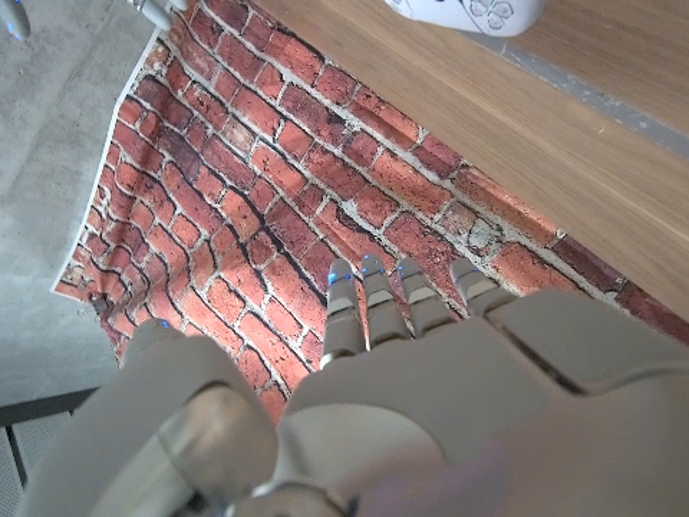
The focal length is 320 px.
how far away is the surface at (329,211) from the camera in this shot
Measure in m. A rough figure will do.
0.62 meters
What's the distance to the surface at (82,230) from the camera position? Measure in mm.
980 millimeters
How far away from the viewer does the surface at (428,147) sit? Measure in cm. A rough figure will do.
60 centimeters
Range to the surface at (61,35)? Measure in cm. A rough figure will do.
69 centimeters
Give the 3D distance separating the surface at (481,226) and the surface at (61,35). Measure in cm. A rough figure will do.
93 centimeters
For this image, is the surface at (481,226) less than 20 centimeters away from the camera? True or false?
false
